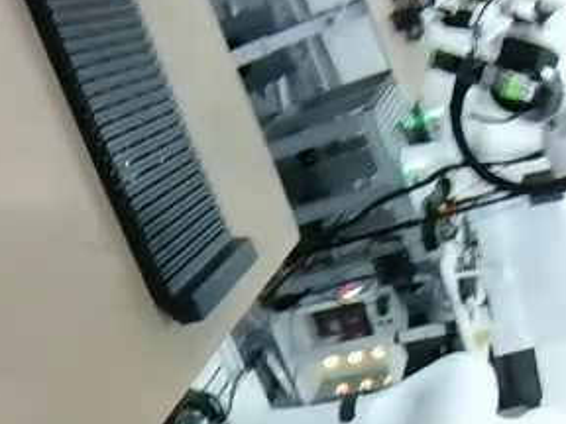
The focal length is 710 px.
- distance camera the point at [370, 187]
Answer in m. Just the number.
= 2.66
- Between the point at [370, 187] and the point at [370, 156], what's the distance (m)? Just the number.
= 0.13
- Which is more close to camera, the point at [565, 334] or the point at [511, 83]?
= point at [511, 83]
